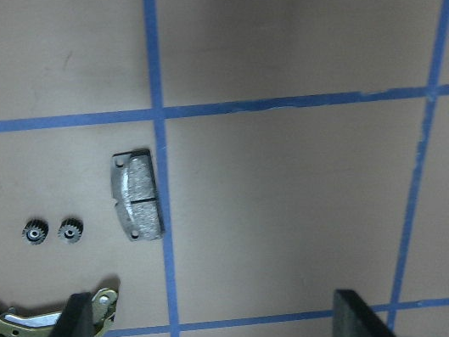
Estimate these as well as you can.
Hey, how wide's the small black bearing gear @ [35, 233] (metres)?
0.021 metres
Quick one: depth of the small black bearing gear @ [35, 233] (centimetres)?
37.4 centimetres
